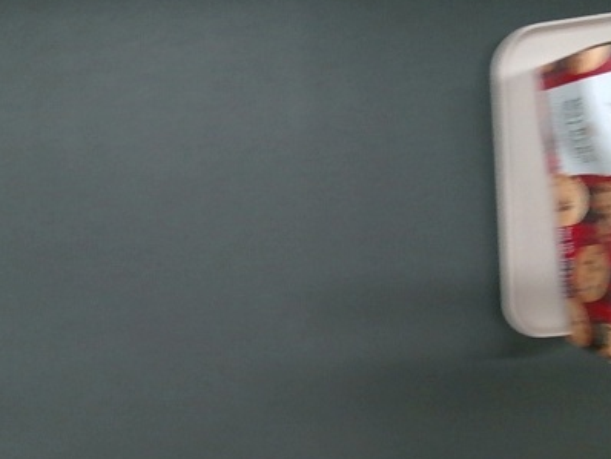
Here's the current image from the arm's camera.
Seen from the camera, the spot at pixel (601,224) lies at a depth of 47.7 centimetres.
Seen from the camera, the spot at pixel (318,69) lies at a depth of 52.9 centimetres.
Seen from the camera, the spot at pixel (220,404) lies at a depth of 56.9 centimetres.
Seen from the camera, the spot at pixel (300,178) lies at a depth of 54.1 centimetres.
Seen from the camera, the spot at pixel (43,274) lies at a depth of 55.7 centimetres.
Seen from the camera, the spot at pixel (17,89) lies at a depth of 53.7 centimetres.
